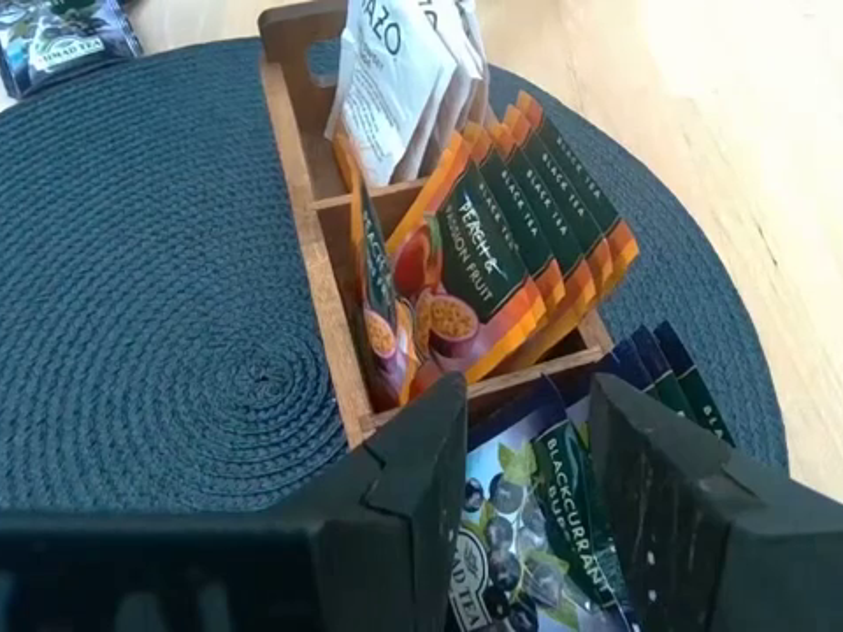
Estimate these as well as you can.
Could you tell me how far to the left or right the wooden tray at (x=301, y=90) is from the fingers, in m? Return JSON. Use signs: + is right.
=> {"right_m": -0.079}
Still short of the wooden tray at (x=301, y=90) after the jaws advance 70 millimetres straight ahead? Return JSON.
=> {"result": true}
